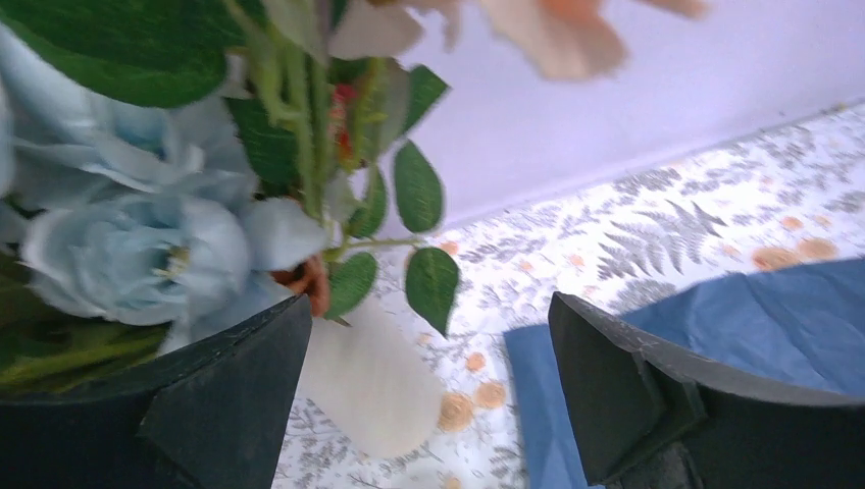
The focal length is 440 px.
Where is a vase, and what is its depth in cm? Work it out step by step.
Location: (370, 384)
Endpoints: (329, 418), (409, 343)
Size in the image = sqrt((409 - 329)^2 + (418 - 343)^2) = 110 px
Real size: about 8.3 cm
Distance = focal length * real size / size in the image = 440 * 8.3 / 110 = 33.2 cm
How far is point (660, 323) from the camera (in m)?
0.388
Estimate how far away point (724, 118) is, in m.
0.548
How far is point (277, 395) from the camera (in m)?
0.120
